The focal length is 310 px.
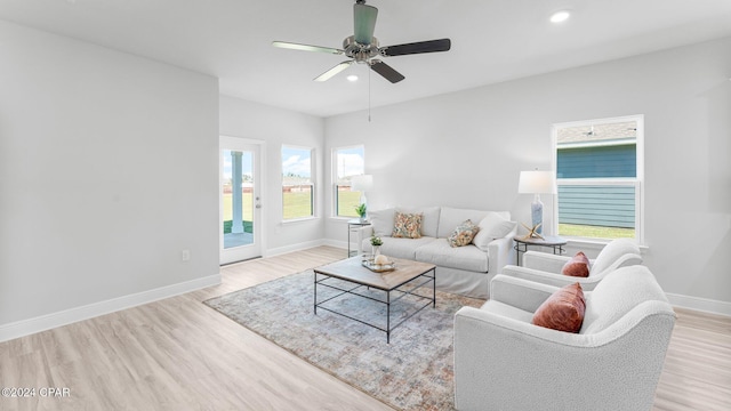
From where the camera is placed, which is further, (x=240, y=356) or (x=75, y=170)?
(x=75, y=170)

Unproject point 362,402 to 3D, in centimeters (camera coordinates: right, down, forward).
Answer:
(-2, 122, 195)

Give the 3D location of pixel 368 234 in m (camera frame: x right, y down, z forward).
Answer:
(0.04, 0.45, 4.80)

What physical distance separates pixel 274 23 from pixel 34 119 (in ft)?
7.70

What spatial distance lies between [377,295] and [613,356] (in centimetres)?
260

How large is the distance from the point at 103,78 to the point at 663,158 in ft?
19.6

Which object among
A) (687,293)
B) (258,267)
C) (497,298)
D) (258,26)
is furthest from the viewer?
(258,267)

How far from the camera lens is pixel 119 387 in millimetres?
2098

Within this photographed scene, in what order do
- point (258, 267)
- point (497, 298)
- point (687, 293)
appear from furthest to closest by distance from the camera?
point (258, 267), point (687, 293), point (497, 298)

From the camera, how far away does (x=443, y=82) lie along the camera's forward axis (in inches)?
173

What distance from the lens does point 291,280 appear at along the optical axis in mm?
4262

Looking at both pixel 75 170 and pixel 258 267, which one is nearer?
pixel 75 170

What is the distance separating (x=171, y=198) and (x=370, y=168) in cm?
332

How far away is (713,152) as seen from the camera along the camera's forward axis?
10.4 ft

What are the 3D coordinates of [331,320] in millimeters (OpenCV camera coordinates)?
(-328, 1117, 3055)

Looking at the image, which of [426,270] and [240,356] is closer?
[240,356]

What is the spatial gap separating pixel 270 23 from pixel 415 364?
10.0 ft

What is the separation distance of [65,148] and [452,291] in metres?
4.32

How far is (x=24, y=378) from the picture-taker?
7.16 ft

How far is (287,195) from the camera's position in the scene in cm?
609

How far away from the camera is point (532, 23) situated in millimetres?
2758

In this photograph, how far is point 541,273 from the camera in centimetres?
243

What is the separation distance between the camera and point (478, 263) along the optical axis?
11.8ft
